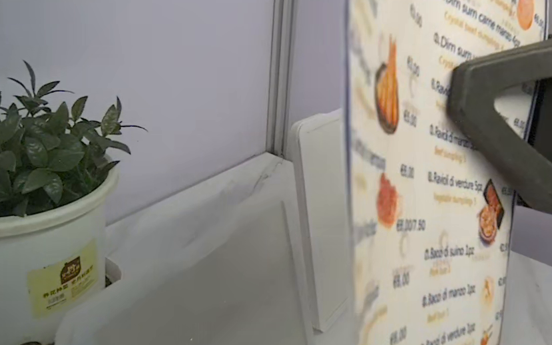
How far back is pixel column 301, row 61 relative to pixel column 79, row 334, as seen by the camera, in cm?

65.4 cm

Camera-to-pixel column 487, row 262 range, in cm?

14.9 cm

How much is the distance from pixel column 79, row 334 to pixel column 457, row 100, in cm?

18.2 cm

I need the actual distance from pixel column 487, row 262 to pixel column 467, row 61, not the on-screen one. [cm]

6.8 cm

pixel column 377, row 6 vs pixel column 467, row 61, which is further away

pixel column 467, row 61

